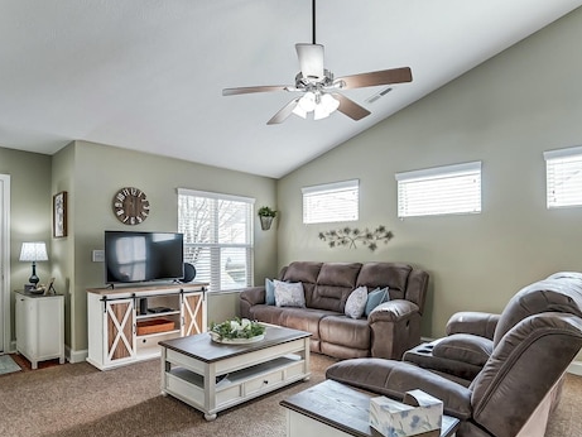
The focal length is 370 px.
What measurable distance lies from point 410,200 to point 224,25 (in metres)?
3.09

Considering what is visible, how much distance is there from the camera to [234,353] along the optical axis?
2.81m

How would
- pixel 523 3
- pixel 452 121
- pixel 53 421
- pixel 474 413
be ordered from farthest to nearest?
pixel 452 121, pixel 523 3, pixel 53 421, pixel 474 413

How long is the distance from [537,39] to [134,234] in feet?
15.8

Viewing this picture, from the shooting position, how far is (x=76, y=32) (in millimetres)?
2671

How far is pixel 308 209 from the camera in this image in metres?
5.98

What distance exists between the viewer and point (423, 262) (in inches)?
186

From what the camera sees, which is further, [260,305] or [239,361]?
[260,305]

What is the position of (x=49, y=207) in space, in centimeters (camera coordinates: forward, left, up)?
(467, 313, 14)

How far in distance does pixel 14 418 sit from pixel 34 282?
1.88 metres

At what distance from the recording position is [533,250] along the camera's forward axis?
13.1ft

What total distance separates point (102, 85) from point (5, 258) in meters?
2.61

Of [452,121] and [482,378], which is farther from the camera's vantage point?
[452,121]

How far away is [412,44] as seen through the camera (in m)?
3.78

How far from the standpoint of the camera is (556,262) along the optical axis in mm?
3879

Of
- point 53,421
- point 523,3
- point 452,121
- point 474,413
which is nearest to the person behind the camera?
point 474,413

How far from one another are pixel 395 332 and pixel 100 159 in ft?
12.5

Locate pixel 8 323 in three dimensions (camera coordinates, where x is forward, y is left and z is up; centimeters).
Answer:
(427, 343, -128)

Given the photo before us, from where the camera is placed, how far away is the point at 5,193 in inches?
171

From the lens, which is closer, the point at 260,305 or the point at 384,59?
the point at 384,59

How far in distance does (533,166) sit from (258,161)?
3364 millimetres

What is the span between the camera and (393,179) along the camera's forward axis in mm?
5046

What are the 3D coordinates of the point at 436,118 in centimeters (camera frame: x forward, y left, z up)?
(474, -174, 121)
